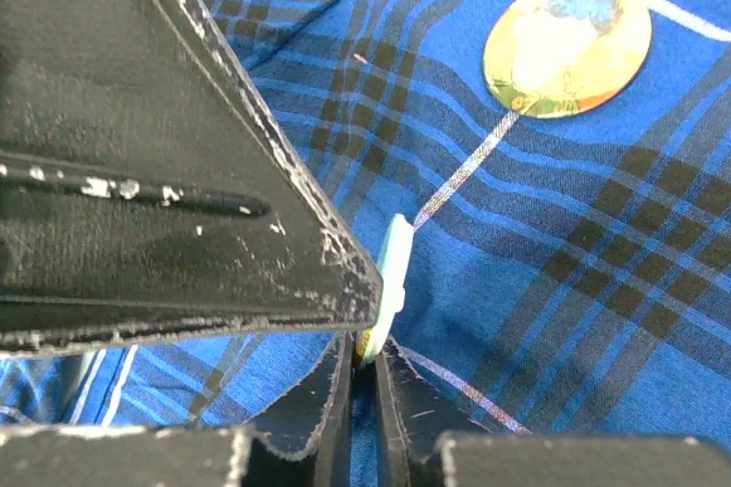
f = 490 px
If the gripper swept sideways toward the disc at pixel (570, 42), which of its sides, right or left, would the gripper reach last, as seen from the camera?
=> Right.
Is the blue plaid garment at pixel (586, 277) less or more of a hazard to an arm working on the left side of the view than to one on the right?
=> Less.
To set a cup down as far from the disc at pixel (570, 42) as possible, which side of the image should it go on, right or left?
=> Left.
